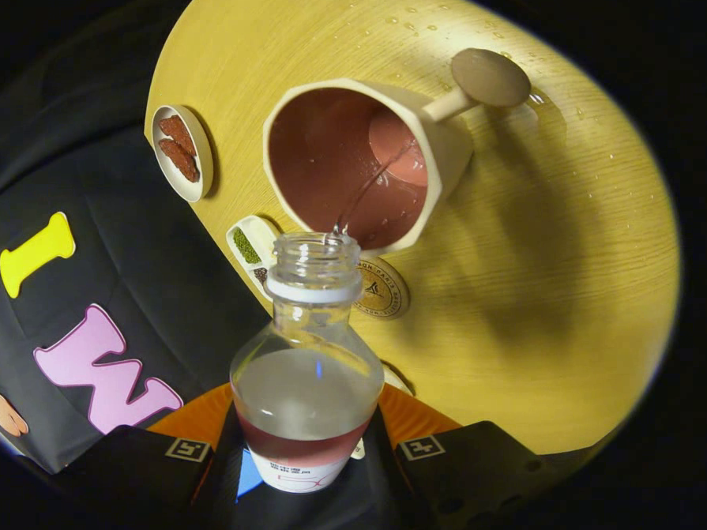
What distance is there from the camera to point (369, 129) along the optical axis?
15.1 cm

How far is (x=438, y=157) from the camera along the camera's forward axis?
0.078 m

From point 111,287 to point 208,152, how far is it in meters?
0.477

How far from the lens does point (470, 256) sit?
194 millimetres

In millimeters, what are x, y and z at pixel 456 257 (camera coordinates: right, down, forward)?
(86, -8, 202)

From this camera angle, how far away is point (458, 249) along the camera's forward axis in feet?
0.646

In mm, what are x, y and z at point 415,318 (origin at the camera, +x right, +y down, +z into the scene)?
(71, 67, 278)

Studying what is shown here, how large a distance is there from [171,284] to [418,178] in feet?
2.018

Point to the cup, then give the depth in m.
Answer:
(365, 167), 0.157 m

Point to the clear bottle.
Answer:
[308,360]

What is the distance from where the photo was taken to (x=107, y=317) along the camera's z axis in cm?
39.8

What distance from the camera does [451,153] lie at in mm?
94

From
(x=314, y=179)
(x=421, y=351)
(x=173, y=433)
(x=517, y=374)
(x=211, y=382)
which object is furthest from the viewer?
(x=211, y=382)

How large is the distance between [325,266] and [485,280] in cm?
16.9

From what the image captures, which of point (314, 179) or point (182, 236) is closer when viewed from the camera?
point (314, 179)

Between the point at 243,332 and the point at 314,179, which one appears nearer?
the point at 314,179

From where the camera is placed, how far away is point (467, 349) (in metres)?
0.256

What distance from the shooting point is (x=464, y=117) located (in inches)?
5.05

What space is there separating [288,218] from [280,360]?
256mm
